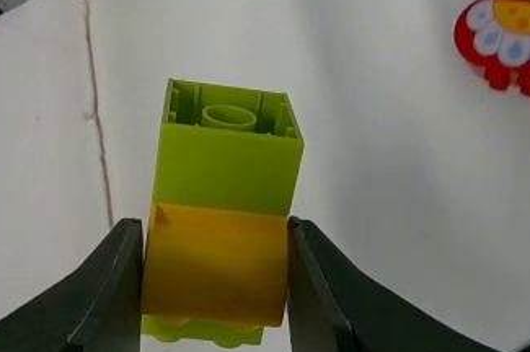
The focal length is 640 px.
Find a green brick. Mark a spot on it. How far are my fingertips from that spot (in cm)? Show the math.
Where the fingertips would meet: pixel (215, 239), depth ≈ 14.9 cm
Green brick: pixel (232, 139), depth ≈ 14.1 cm
Ahead = object depth − fingertip depth = 14.1 − 14.9 = -0.8 cm
Right of the fingertips ≈ 0.4 cm
Down from the fingertips ≈ -2.3 cm
Straight-line distance = √(ahead² + right² + down²) = √((-0.8)² + 0.4² + (-2.3)²) = 2.5 cm
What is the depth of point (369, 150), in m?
0.372
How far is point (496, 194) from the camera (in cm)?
33.2
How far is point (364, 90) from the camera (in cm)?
38.0
